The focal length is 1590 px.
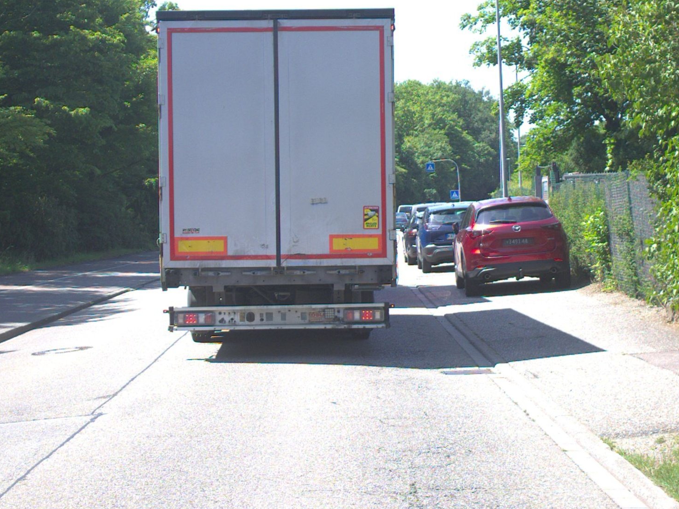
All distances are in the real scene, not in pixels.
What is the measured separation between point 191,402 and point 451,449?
339cm

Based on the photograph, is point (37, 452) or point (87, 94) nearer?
point (37, 452)

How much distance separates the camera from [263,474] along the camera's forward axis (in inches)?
372

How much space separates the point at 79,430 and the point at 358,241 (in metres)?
5.67

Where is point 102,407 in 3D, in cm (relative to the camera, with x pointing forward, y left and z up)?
(1303, 194, -125)

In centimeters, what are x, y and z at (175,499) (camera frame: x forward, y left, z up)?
(871, 90, -133)

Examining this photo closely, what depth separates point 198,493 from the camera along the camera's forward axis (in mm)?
8799

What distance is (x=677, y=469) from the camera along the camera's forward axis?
931cm

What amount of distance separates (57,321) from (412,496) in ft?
61.8

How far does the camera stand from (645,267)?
22542 mm

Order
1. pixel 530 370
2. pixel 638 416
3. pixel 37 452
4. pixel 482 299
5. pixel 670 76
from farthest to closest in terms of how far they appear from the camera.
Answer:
pixel 482 299
pixel 530 370
pixel 670 76
pixel 638 416
pixel 37 452

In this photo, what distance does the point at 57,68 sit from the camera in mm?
52159

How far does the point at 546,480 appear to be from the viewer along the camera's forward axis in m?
9.45

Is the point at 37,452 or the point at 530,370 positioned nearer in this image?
the point at 37,452

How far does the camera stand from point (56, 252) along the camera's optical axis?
54560 millimetres

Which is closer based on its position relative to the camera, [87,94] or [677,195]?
[677,195]

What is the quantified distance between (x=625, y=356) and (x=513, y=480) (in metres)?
7.21

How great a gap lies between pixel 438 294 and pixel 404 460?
1985 centimetres

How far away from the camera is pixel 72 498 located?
877 centimetres

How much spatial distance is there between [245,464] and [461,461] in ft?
4.56

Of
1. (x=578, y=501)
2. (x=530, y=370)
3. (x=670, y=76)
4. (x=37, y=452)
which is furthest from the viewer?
(x=530, y=370)

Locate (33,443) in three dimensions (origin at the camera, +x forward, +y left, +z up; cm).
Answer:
(1107, 214, -131)

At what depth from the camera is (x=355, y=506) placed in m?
8.34
